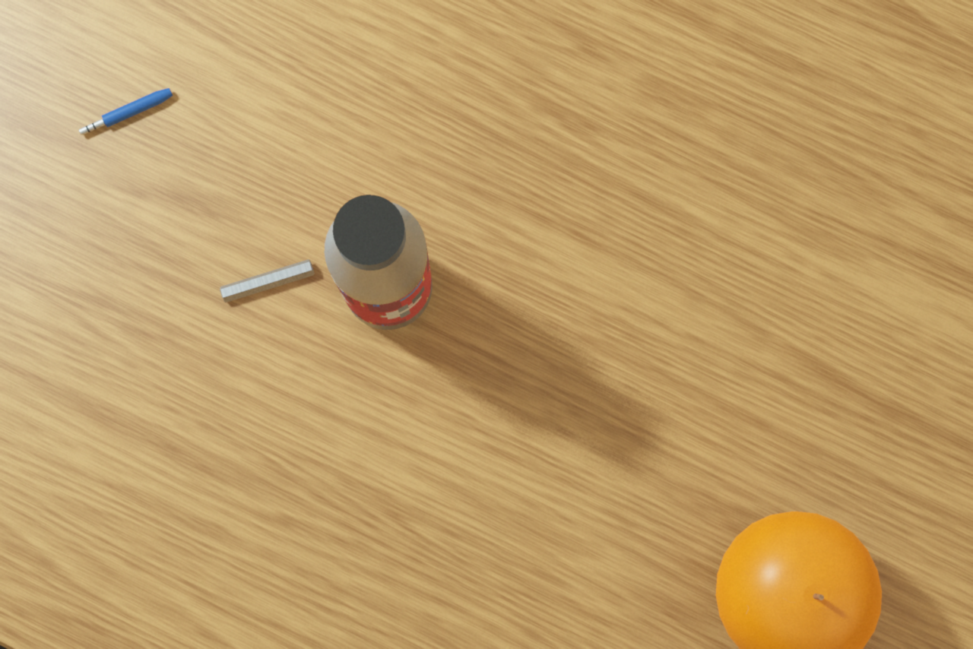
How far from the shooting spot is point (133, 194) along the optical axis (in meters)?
0.743

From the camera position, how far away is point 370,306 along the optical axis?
0.659m

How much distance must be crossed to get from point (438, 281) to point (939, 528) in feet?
0.923

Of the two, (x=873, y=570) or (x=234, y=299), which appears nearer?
(x=873, y=570)

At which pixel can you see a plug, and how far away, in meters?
(129,110), 0.743 meters

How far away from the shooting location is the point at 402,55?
2.477ft

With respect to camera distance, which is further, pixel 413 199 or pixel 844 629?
pixel 413 199

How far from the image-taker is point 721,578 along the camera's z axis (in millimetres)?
678

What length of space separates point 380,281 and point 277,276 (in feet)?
0.400

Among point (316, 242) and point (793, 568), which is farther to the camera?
point (316, 242)

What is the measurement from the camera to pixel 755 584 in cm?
65.6

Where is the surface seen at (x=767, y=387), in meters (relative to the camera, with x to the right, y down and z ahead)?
(0.143, 0.032, 0.732)

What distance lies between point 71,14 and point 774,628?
1.548 ft

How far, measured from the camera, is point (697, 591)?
717 millimetres

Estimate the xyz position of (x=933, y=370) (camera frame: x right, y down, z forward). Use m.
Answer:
(0.228, 0.023, 0.734)

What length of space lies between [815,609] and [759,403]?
122mm

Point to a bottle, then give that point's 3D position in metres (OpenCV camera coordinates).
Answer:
(379, 261), at (-0.044, -0.026, 0.597)

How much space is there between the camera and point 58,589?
714 mm

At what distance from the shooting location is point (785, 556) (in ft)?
2.149
